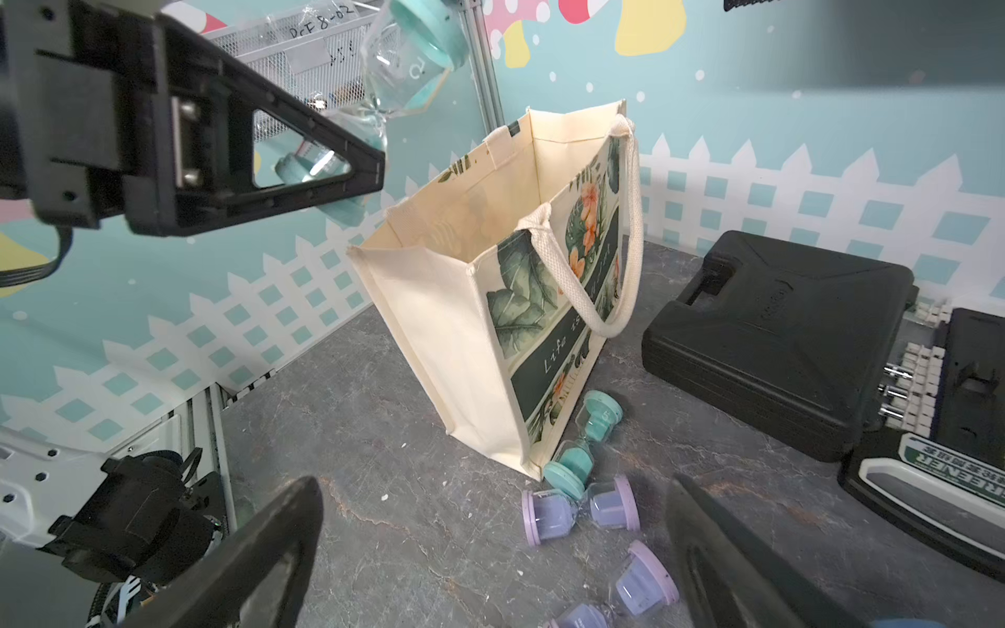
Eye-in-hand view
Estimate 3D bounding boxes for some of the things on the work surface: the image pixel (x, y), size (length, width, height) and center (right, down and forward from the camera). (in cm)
- black plastic tool case: [793, 341]; [22.6, 18.7, 6.8]; [30.2, 1.8, 40.9] cm

